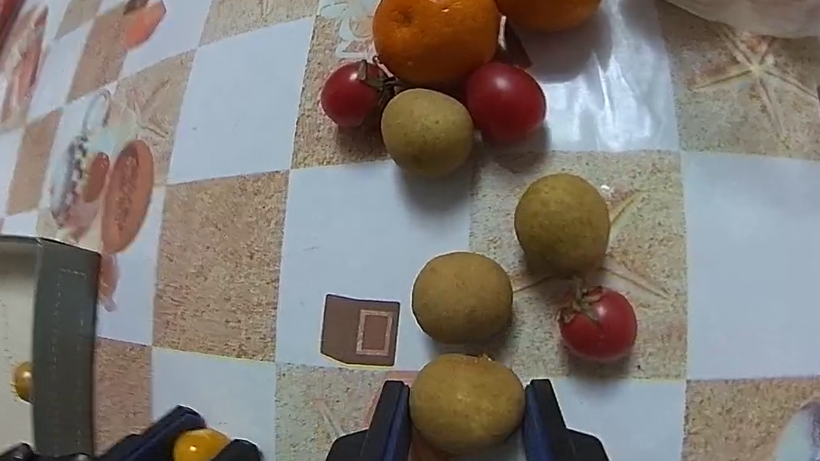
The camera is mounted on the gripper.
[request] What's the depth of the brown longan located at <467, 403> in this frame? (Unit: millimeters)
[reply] 106 millimeters, roughly.
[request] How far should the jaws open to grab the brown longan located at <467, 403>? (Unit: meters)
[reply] Around 0.026 meters, I'd say.
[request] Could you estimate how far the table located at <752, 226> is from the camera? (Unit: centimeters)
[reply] That's 12.1 centimeters.
